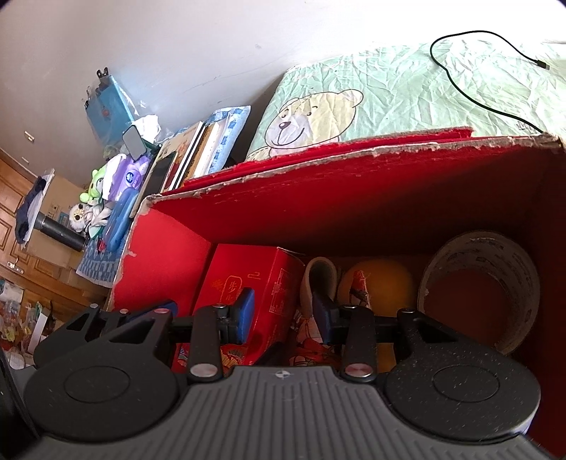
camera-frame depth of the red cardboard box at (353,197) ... 15.2 cm.
